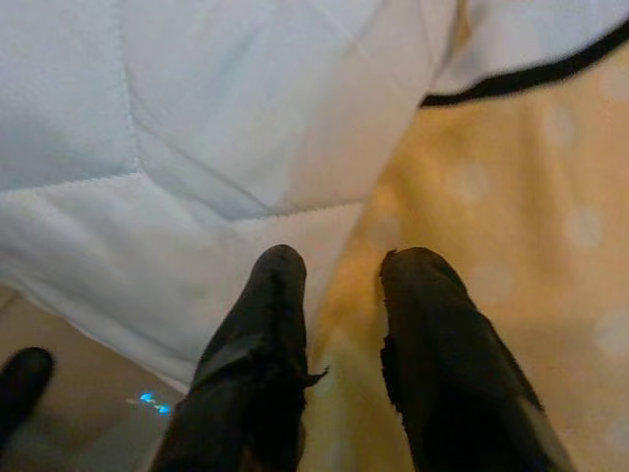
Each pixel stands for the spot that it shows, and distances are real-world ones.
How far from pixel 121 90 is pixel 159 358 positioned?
0.092 metres

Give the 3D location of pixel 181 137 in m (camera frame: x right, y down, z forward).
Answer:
(-0.037, -0.026, 0.109)

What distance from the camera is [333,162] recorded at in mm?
110

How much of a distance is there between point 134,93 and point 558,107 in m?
0.115

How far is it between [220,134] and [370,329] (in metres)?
0.066

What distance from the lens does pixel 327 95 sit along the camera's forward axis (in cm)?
10.6

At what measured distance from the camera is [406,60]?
106mm

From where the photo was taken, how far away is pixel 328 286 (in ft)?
0.360

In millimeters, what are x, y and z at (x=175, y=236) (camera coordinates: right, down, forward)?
(-41, 2, 116)

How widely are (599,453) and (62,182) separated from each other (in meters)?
0.160

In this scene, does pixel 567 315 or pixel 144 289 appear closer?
pixel 567 315

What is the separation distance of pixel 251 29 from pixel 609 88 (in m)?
0.096

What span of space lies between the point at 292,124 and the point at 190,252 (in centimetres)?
4.8

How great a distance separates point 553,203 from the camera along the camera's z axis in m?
0.104

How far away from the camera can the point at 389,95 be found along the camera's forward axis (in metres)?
0.109

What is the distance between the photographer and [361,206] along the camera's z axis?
0.367 ft

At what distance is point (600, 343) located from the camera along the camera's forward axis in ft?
0.320

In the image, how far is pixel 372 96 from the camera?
0.108 meters

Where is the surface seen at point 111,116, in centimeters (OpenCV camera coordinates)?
(-5.7, -3.2, 11.0)
